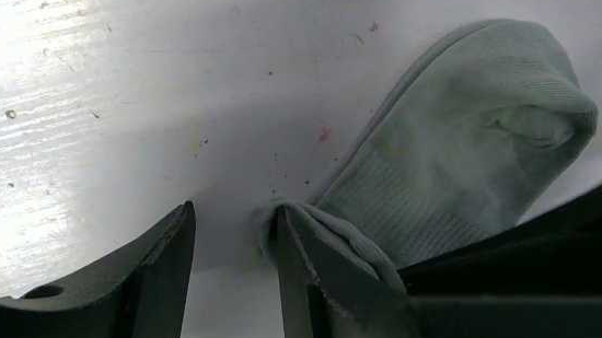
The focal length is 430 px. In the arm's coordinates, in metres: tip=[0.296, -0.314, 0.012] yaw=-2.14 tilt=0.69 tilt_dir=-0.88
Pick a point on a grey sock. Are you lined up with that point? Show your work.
Grey sock: at (460, 140)
Where the gripper would land if lowered vertically: (229, 207)
Error right in the image: about 0.089 m
Error up in the image: about 0.024 m
Image right, in the arm's axes = (cos(yaw), sin(yaw)) = (cos(-2.14), sin(-2.14)) = (-0.539, -0.842)
Image up, in the arm's axes = (-sin(yaw), cos(yaw)) = (0.842, -0.539)
Move = error right * image right + error up * image up = 0.089 * (-0.539, -0.842) + 0.024 * (0.842, -0.539) = (-0.028, -0.088) m
New position = tip + move = (0.296, -0.314) + (-0.028, -0.088) = (0.268, -0.402) m
Distance to move = sqrt((-0.028)^2 + (-0.088)^2) = 0.092 m
Lined up (within 0.02 m)? 0.092 >= 0.02, so no
